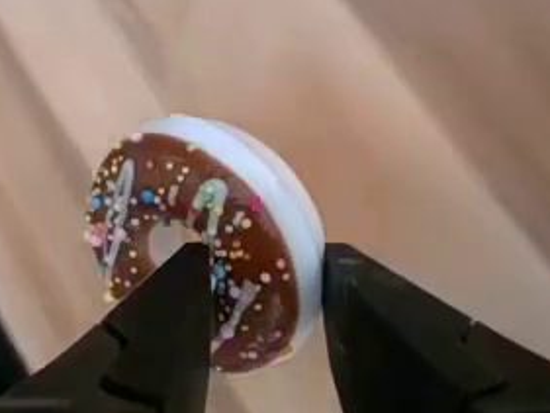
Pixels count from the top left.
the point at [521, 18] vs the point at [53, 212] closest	point at [521, 18]
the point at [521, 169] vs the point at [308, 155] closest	point at [521, 169]
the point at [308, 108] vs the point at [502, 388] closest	point at [502, 388]
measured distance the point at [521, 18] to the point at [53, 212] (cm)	14.9
